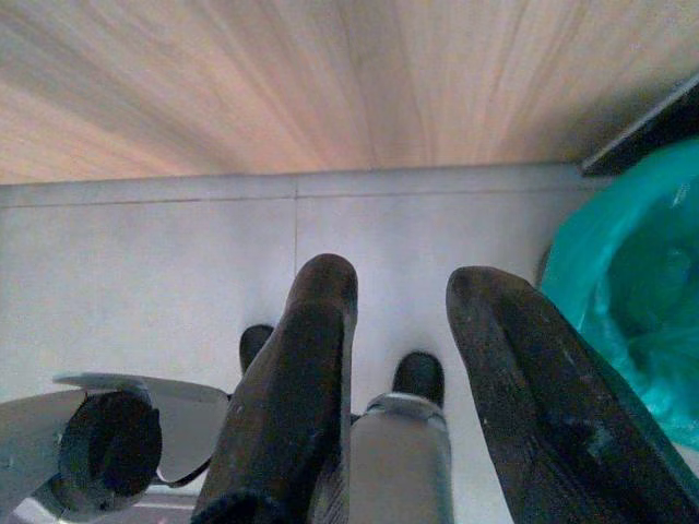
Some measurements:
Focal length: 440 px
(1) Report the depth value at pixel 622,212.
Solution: About 368 millimeters.
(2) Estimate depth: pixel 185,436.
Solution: About 380 millimeters.
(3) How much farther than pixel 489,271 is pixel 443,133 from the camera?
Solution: About 419 millimeters.
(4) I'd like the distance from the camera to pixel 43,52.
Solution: About 339 millimeters.
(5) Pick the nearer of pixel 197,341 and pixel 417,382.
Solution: Pixel 417,382.
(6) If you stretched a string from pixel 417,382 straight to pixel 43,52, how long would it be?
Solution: About 545 millimeters.
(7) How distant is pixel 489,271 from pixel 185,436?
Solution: About 372 millimeters.
